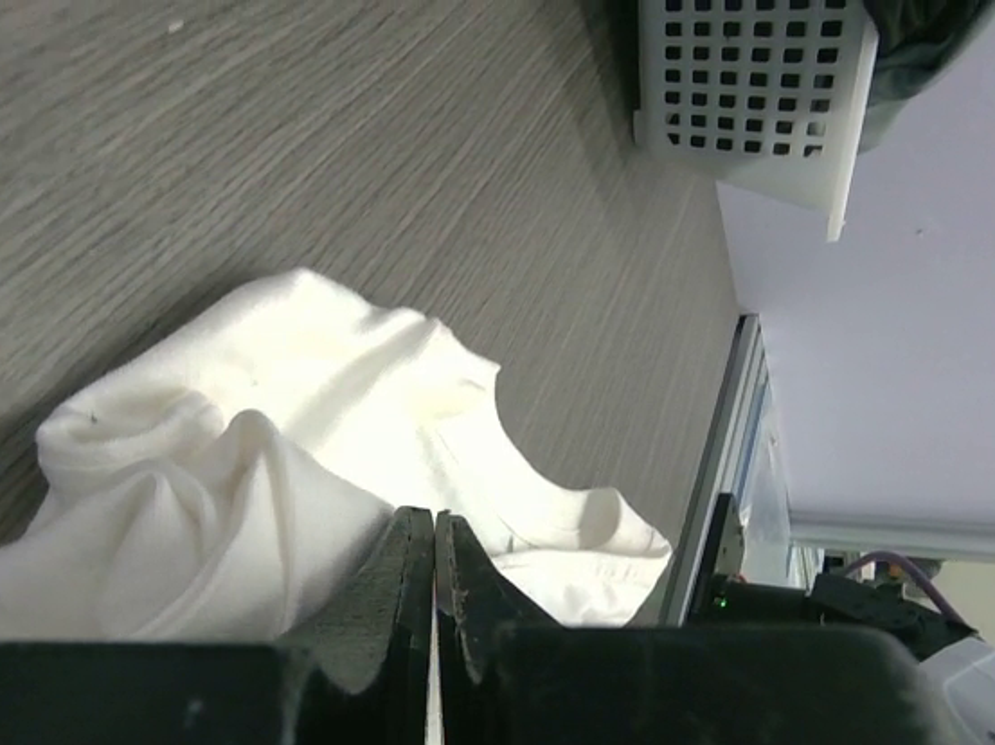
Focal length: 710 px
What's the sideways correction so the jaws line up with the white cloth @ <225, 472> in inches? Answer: Left by 1.4 inches.
